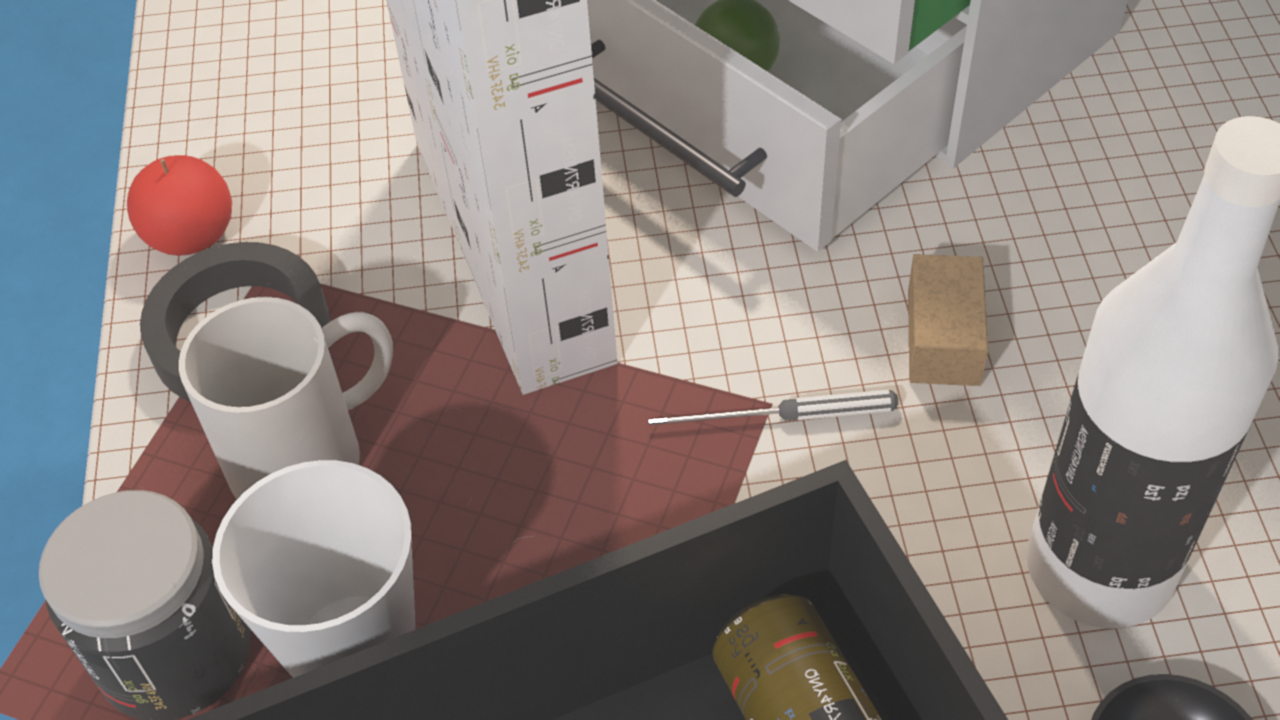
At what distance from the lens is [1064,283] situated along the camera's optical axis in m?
0.934

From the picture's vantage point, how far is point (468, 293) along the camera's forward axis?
0.947 m

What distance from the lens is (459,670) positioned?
0.701 m

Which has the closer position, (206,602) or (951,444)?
(206,602)

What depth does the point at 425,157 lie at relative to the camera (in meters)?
0.998

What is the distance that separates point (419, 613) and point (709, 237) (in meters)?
0.298

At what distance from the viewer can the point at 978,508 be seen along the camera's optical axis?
0.842 meters

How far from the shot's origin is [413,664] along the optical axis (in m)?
0.681

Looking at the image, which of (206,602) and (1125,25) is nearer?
(206,602)

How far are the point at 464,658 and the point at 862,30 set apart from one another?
1.363 ft

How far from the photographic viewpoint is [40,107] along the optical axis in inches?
83.27

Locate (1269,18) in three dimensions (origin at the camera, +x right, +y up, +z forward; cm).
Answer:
(42.2, 22.9, 106.6)

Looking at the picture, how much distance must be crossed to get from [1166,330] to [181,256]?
1.964 feet

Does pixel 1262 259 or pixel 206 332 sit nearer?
pixel 206 332

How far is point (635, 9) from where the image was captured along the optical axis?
936 millimetres

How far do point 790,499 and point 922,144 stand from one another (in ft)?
1.118

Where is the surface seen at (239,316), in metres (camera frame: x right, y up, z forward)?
(-0.208, 0.023, 0.825)
